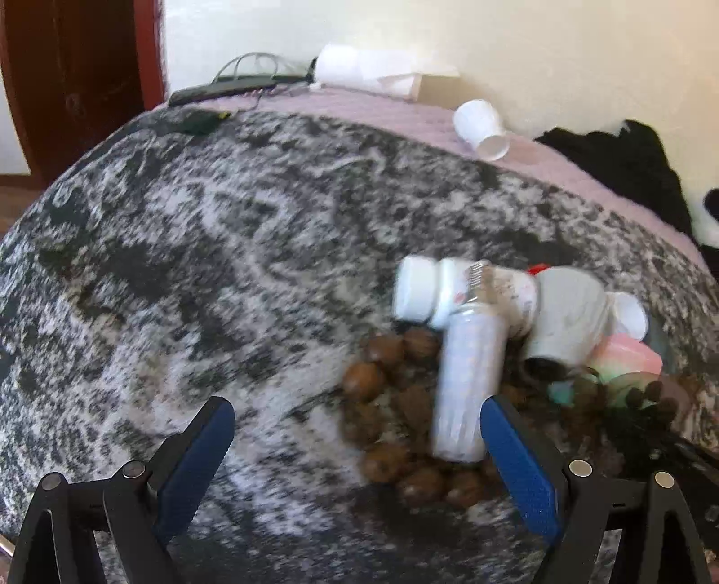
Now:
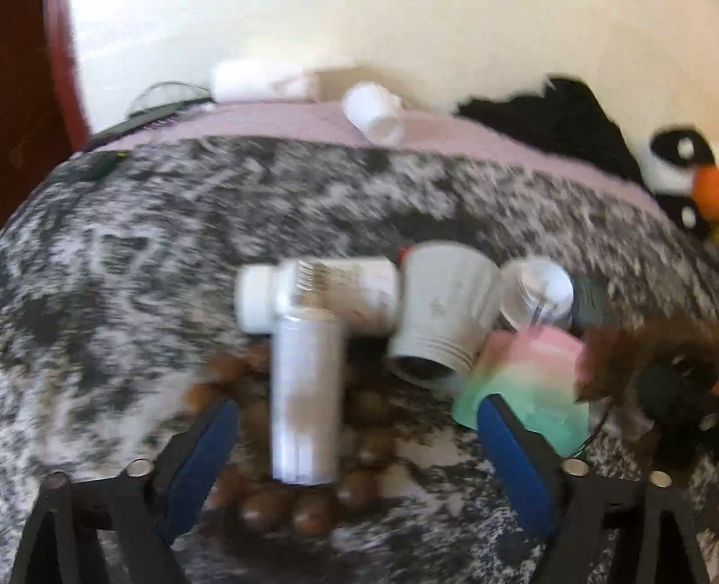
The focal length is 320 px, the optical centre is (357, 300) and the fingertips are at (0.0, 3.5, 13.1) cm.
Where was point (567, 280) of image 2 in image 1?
[642, 314]
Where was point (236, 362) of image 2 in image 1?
[395, 345]
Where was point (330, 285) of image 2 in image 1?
[491, 287]
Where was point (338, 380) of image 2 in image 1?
[499, 372]
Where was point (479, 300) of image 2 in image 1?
[595, 321]
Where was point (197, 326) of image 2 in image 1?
[341, 303]
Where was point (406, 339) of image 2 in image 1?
[541, 345]
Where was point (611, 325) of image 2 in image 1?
[670, 360]
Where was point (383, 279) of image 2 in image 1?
[527, 290]
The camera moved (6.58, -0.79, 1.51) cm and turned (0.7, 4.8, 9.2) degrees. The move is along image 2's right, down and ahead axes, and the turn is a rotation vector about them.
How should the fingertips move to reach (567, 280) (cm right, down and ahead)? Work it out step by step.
Same point in image 1: (642, 314)
Lens distortion: too large to triangulate
Depth ≈ 17.9 cm
Right of the camera ≈ 14.0 cm
Down from the camera ≈ -1.4 cm
From the fingertips = (right, down, depth) − fingertips = (14.0, -1.4, 17.9) − (0.0, 3.5, 13.1) = (14.0, -4.9, 4.8) cm
Between the fingers? no
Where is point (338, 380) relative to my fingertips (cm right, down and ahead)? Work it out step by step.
Same point in image 1: (499, 372)
Lens distortion: too large to triangulate
Depth ≈ 12.4 cm
Right of the camera = (x − centre x) × depth / focal length = (338 − 357) × 12.4 / 320 = -0.7 cm
Down from the camera = (y − centre y) × depth / focal length = (380 − 300) × 12.4 / 320 = 3.1 cm
From the fingertips = (right, down, depth) − fingertips = (-0.7, 3.1, 12.4) − (0.0, 3.5, 13.1) = (-0.7, -0.4, -0.7) cm
Between the fingers? yes
